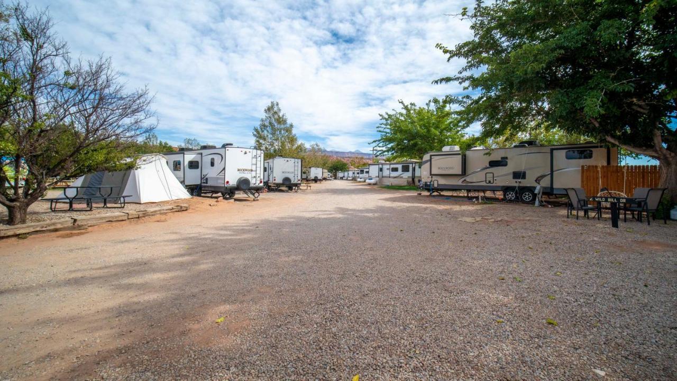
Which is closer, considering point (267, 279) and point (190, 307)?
point (190, 307)

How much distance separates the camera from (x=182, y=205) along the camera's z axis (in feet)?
36.9

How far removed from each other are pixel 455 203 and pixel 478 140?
3.55m

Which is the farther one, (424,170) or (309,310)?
(424,170)

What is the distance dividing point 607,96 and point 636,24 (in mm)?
1852

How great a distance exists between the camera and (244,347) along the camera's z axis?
2363 millimetres

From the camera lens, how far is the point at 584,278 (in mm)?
3873

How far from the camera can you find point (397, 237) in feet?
21.4

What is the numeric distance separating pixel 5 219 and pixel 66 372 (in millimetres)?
9003

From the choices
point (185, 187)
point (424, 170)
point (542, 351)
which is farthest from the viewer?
point (424, 170)

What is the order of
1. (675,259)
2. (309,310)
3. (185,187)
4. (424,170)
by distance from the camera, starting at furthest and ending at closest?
(424,170), (185,187), (675,259), (309,310)

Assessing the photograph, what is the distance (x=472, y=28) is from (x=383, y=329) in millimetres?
12719

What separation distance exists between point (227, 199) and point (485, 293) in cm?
1452

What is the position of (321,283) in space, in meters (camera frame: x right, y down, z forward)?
(-0.21, 1.16, 3.72)

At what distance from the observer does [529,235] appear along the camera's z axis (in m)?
6.66

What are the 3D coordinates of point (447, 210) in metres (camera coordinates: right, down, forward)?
(4.19, 0.78, 11.45)

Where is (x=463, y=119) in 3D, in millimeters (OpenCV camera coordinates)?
(5639, -3221, 13461)

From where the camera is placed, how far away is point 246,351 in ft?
7.57

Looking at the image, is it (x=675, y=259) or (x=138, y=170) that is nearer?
(x=675, y=259)

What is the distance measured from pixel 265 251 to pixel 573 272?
15.5ft

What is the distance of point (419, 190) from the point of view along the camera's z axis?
890 inches

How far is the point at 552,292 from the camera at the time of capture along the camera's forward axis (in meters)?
3.40

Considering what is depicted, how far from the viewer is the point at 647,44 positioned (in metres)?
7.95
